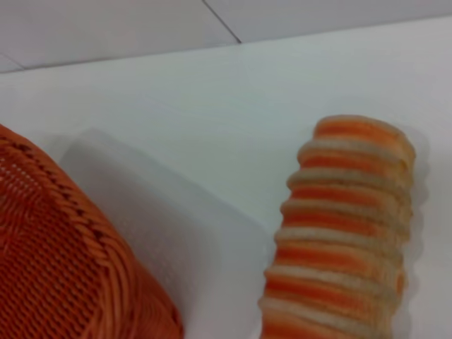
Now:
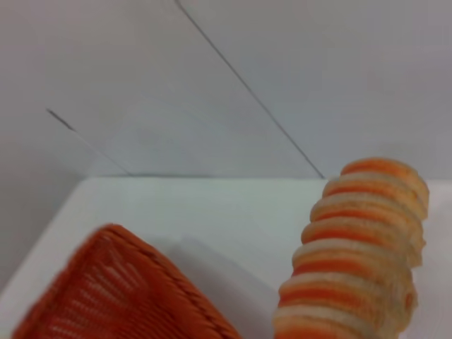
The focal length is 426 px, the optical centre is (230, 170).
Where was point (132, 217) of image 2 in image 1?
[28, 113]
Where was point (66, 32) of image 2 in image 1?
out of view
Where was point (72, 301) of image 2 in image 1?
out of view
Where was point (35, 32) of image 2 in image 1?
out of view
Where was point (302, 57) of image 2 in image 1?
out of view
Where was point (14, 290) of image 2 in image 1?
out of view
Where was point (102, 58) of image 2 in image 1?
out of view
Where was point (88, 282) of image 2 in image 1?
out of view
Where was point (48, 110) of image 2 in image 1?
out of view
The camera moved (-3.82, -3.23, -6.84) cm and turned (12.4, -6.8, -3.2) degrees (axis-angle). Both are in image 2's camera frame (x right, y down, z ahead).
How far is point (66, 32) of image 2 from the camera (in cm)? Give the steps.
In image 1: out of view, so can't triangulate
Estimated depth: about 40.0 cm
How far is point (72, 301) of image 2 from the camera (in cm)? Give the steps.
In image 1: out of view, so can't triangulate
Estimated depth: about 45.4 cm
